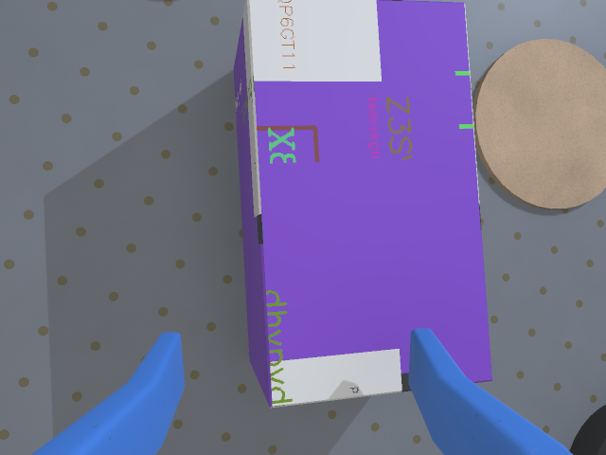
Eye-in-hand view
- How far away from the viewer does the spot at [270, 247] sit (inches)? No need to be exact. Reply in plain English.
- Roughly 7 inches from the viewpoint.
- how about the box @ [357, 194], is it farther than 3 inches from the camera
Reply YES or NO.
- YES
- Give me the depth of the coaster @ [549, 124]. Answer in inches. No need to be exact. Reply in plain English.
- That's 11 inches.
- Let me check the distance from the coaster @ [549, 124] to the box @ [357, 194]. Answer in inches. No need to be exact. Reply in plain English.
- 7 inches
